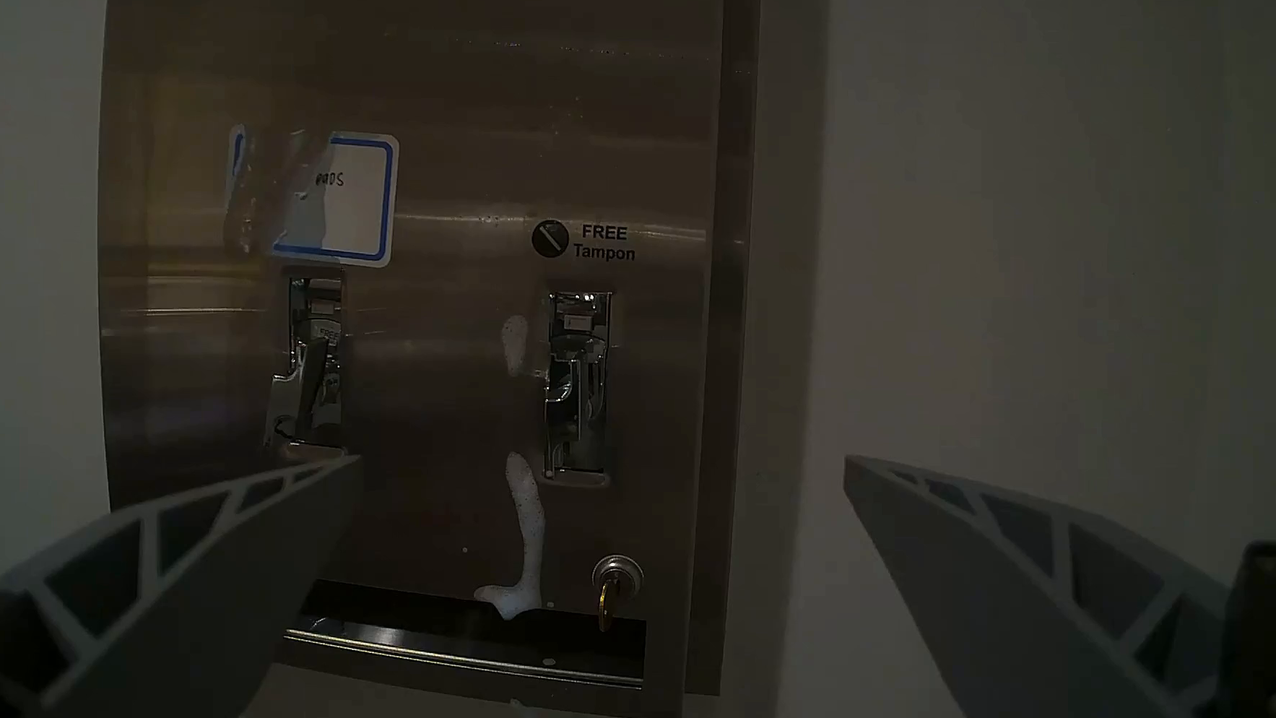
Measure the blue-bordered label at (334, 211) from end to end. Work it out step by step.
Physical size ≈ 5.8 cm
Edges: (330, 262), (342, 134)
Apparent size = √((342 - 330)² + (262 - 134)²) = 129 px
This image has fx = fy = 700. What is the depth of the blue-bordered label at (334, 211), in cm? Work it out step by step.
Depth = focal length × physical size / apparent size = 700 × 5.8 / 129 = 31.5 cm
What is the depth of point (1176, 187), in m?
0.32
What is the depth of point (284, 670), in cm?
39.3
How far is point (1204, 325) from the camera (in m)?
0.33
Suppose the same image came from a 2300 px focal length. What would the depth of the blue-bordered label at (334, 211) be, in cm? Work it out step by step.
Depth = focal length × physical size / apparent size = 2300 × 5.8 / 129 = 103.4 cm
